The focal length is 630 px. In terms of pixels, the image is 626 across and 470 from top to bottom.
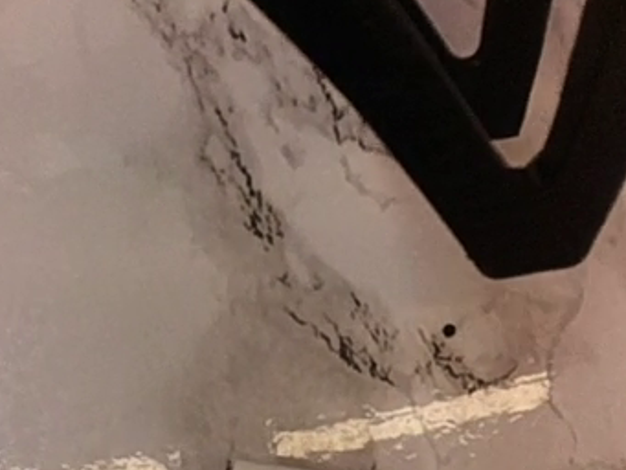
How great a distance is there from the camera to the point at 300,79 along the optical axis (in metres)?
0.14

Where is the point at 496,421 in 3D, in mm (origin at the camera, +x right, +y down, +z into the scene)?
(38, 36, 120)

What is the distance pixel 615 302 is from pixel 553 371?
2.3cm

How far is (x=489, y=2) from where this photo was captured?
0.347 feet

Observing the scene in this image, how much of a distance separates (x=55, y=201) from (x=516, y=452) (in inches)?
4.20

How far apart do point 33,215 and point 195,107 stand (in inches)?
1.59

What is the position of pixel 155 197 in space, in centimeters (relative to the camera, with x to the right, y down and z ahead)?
(-3.1, -0.8, 12.4)

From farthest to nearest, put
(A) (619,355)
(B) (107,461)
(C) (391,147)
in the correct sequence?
(A) (619,355)
(B) (107,461)
(C) (391,147)

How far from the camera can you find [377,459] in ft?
0.38

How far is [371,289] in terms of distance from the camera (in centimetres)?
12.4

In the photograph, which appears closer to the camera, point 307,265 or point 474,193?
point 474,193

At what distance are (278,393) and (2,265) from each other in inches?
2.39

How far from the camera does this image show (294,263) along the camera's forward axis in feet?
0.41

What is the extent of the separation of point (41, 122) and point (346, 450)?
0.09m

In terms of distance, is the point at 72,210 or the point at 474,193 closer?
the point at 474,193

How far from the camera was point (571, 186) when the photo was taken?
7.1 centimetres

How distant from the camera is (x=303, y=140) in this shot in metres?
0.13

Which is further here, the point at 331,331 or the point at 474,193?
the point at 331,331

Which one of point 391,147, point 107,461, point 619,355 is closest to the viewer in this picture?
point 391,147

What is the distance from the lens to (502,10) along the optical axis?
0.10 m

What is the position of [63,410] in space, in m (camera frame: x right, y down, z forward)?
(-0.047, 0.033, 0.110)

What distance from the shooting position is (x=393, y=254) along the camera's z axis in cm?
12.7

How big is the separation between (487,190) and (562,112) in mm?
13
